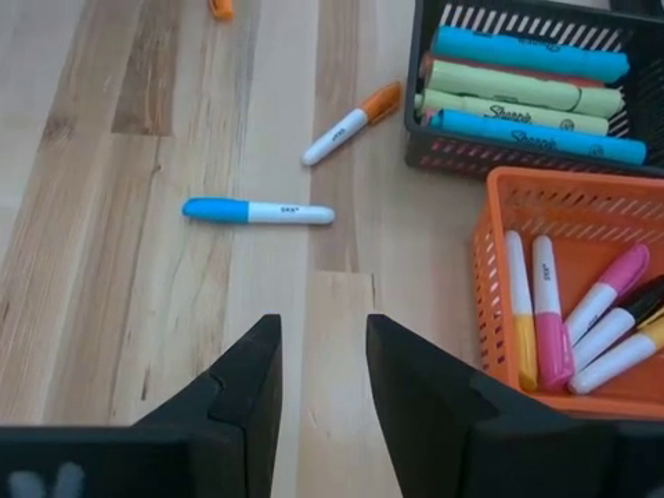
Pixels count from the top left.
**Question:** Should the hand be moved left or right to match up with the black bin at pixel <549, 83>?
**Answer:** Looks like right.

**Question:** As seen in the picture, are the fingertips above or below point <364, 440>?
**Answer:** The fingertips appear above point <364, 440> in the picture.

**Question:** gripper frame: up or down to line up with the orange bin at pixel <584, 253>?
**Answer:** The gripper should go down.

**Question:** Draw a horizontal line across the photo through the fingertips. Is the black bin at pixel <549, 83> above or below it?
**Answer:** The black bin at pixel <549, 83> appears above the fingertips in the photo.

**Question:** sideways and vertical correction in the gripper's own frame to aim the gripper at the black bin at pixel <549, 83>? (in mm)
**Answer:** Move the gripper 157 millimeters right and 55 millimeters up.

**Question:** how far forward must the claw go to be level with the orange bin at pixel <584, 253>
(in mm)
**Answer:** 151 millimeters more.

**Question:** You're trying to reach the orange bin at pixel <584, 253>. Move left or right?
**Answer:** Right, no doubt.

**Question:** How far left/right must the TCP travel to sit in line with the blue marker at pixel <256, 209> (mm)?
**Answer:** Just about 25 millimeters left.

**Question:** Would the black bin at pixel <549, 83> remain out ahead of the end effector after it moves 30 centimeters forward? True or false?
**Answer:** false

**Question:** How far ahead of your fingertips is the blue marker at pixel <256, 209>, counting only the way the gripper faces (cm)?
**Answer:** Approximately 15.7 centimeters.

